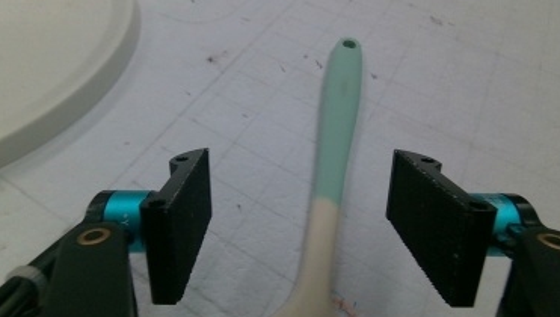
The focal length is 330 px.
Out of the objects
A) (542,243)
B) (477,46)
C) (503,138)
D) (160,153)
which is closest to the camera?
(542,243)

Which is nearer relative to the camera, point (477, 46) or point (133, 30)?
point (133, 30)

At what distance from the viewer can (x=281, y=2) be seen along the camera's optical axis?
21.2 centimetres

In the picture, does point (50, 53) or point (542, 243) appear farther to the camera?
point (50, 53)

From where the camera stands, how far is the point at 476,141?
0.16m

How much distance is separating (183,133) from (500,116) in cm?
15.9

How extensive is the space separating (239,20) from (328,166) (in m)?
0.11

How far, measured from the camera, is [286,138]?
152mm

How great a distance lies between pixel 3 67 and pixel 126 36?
0.187ft

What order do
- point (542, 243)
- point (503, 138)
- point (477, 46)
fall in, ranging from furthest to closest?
1. point (477, 46)
2. point (503, 138)
3. point (542, 243)

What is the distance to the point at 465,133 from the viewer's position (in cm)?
16.2

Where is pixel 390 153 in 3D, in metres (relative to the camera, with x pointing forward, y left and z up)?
(0.152, -0.050, 0.002)

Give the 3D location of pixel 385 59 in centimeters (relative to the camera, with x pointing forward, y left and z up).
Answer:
(18.8, -6.0, 5.6)

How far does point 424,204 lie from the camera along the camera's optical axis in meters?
0.08

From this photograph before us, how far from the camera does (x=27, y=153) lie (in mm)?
136

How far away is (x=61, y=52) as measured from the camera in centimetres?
15.7

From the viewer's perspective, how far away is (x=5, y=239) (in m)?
0.12

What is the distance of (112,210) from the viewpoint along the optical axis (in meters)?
0.07

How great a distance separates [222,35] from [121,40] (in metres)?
0.06

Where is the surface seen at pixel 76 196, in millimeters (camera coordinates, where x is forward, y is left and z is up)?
(127, 81, -15)

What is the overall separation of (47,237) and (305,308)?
0.319ft

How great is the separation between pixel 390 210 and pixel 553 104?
14.3cm

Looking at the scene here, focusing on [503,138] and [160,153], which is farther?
[503,138]
